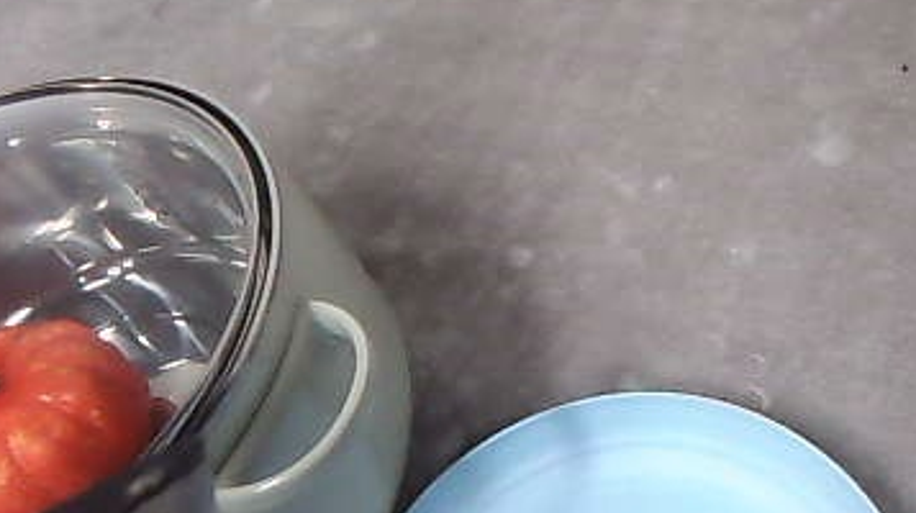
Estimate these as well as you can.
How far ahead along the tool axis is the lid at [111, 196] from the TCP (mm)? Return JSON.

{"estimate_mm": 341}

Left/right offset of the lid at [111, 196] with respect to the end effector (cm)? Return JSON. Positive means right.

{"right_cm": -19.3}

